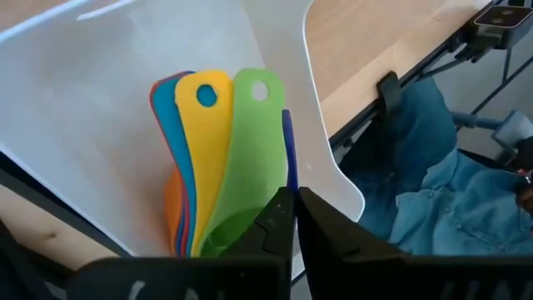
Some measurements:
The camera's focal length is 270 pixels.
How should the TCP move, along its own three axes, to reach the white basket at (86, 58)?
left 0.116 m, up 0.054 m, forward 0.067 m
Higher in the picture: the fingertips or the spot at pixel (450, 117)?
the spot at pixel (450, 117)
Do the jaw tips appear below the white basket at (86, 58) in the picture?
yep
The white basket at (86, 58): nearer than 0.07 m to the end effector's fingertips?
nope
